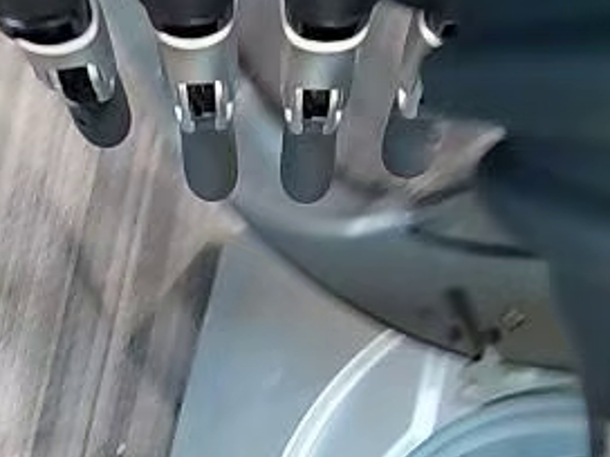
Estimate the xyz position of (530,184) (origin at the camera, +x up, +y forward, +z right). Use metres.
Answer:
(0.004, 0.074, 0.023)

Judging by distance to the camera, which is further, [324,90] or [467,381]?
[467,381]

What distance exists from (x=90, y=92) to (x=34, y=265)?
466mm

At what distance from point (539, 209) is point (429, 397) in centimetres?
36.7

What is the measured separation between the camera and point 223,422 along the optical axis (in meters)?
0.544

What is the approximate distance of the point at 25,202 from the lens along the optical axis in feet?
1.905

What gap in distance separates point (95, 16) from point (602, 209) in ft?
0.318

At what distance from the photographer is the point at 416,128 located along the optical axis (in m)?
0.172

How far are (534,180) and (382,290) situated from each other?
32.5 cm

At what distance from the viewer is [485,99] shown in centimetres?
7.3

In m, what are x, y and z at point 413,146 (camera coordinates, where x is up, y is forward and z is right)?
(0.020, 0.180, 0.027)

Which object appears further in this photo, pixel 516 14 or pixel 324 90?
pixel 324 90

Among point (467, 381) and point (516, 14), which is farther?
point (467, 381)

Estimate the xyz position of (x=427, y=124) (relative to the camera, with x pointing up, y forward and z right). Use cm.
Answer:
(2.4, 17.0, 2.8)

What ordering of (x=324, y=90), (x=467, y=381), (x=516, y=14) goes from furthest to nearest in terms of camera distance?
(x=467, y=381)
(x=324, y=90)
(x=516, y=14)

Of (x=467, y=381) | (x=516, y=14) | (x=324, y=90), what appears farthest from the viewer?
(x=467, y=381)

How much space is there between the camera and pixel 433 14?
7.9 centimetres

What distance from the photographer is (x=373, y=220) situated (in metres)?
0.379

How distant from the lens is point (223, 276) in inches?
24.47

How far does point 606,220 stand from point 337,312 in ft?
1.375

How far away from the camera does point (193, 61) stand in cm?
15.5

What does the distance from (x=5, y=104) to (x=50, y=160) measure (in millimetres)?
54

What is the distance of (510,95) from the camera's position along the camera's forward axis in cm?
7.0
